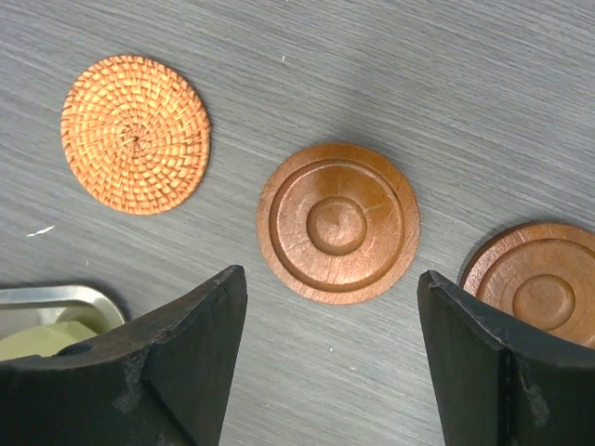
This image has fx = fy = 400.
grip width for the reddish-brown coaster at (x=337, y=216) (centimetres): 10.8
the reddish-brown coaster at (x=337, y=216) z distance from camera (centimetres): 27.0
